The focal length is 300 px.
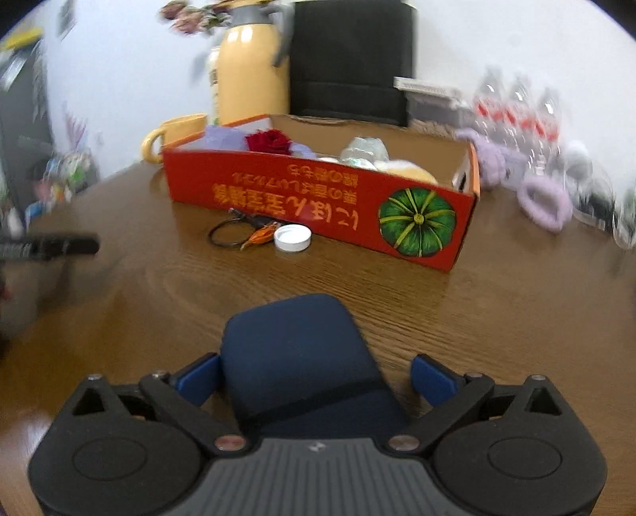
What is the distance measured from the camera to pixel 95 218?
310 mm

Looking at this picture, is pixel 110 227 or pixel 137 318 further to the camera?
pixel 110 227

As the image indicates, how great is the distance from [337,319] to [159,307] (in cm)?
13.4

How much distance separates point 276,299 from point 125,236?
0.670 ft

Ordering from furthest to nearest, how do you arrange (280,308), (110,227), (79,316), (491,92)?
(491,92)
(110,227)
(79,316)
(280,308)

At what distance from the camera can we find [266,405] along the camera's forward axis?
0.362 ft

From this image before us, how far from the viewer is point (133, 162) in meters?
1.135

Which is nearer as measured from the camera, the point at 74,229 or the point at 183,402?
the point at 183,402

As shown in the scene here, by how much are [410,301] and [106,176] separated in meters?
1.873

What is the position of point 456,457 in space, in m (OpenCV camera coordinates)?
(0.028, 0.035, 0.048)

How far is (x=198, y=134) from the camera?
32.6cm

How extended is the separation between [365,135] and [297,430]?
1.349ft

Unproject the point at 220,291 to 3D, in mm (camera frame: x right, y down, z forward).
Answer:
(-71, 4, 206)

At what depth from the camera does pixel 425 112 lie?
43.7cm

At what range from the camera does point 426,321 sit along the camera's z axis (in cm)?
18.8

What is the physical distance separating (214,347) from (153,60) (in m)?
1.203

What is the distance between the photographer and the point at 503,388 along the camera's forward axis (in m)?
0.078

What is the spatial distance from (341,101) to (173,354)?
0.555m

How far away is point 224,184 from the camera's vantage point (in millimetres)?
272

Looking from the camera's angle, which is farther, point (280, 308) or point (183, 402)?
point (280, 308)

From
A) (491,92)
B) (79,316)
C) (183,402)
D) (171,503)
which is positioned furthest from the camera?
(491,92)

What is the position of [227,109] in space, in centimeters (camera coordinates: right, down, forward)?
(-16.9, -32.8, 45.8)

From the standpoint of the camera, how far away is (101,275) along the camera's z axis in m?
0.218
